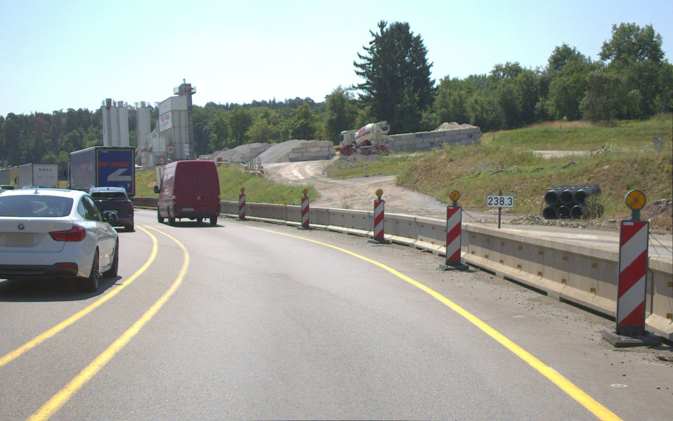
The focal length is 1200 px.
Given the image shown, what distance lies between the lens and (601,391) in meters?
9.03

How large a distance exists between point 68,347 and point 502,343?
4164mm

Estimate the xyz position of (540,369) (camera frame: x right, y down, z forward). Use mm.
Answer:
(1713, 1347, 9985)

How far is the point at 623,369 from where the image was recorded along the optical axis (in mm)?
10075

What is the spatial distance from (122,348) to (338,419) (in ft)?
12.7

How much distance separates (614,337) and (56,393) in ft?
18.9

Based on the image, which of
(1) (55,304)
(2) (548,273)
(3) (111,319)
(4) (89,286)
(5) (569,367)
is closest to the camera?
(5) (569,367)

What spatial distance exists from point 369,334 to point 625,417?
4678 millimetres

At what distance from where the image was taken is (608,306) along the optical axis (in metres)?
14.1

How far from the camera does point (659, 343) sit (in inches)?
451

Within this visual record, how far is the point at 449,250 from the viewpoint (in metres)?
27.1

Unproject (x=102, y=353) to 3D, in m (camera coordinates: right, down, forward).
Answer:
(-2.08, 1.31, 10.80)

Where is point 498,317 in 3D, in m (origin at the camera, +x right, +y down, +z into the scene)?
(1.92, 1.29, 14.03)

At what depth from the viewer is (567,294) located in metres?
16.3

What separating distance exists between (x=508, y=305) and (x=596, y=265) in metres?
1.23

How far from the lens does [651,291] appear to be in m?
11.7

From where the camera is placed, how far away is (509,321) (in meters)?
13.6

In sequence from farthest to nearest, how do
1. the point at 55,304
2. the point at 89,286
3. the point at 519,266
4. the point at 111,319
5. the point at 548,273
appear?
1. the point at 519,266
2. the point at 548,273
3. the point at 89,286
4. the point at 55,304
5. the point at 111,319

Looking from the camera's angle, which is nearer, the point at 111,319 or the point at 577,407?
the point at 577,407

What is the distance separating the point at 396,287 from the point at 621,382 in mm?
8842

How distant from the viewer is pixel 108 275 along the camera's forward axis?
771 inches

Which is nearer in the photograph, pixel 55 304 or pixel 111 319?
pixel 111 319

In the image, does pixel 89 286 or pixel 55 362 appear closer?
pixel 55 362
